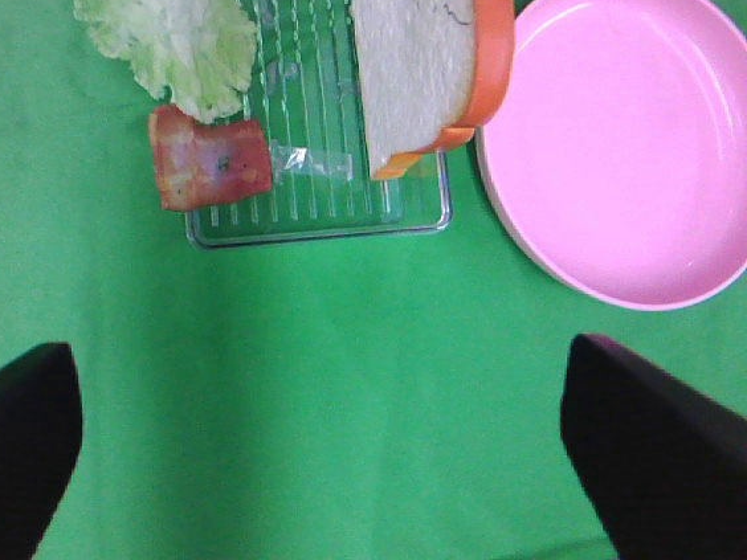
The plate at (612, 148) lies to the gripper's right.
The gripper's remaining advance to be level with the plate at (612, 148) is 0.301m.
